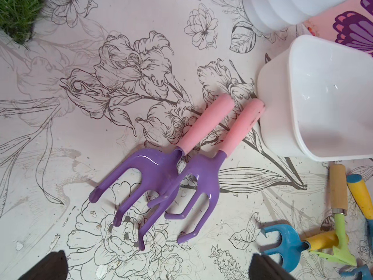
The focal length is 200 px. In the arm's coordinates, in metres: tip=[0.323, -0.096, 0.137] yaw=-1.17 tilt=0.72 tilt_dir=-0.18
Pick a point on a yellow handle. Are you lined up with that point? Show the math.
Yellow handle: pixel (321, 241)
Spot straight below the gripper: (107, 217)
Error right in the image ~ 0.343 m
Error up in the image ~ -0.061 m
Image right, in the arm's axes = (cos(yaw), sin(yaw)) = (cos(-1.17), sin(-1.17)) = (0.390, -0.921)
Image up, in the arm's axes = (-sin(yaw), cos(yaw)) = (0.921, 0.390)
Move = error right * image right + error up * image up = 0.343 * (0.390, -0.921) + (-0.061) * (0.921, 0.390) = (0.078, -0.340) m
Target = tip + move = (0.323, -0.096) + (0.078, -0.340) = (0.401, -0.436) m
Distance to move = sqrt(0.078**2 + (-0.340)**2) = 0.349 m
Lined up (within 0.02 m)? 0.349 >= 0.02, so no
